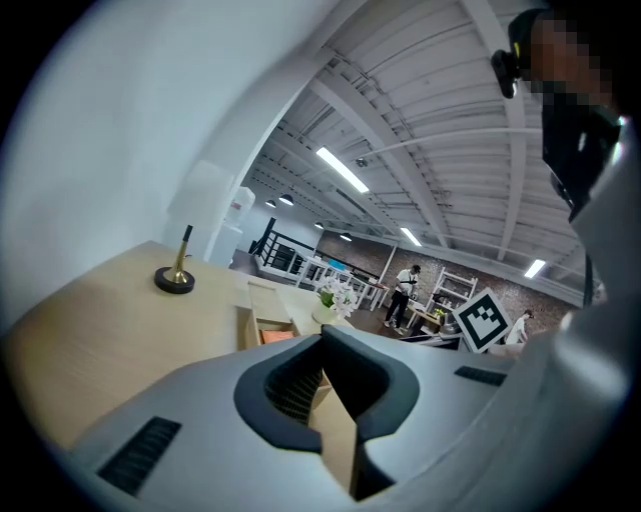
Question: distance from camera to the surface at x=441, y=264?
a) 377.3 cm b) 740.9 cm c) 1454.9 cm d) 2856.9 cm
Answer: a) 377.3 cm

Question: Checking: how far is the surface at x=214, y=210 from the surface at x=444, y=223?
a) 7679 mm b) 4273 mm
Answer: b) 4273 mm

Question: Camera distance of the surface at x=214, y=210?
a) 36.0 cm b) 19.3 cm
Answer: a) 36.0 cm

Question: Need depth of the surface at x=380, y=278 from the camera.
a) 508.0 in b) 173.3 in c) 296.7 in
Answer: b) 173.3 in

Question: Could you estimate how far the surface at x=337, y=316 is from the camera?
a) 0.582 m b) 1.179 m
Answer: a) 0.582 m

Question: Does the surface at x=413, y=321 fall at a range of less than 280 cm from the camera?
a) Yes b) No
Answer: b) No

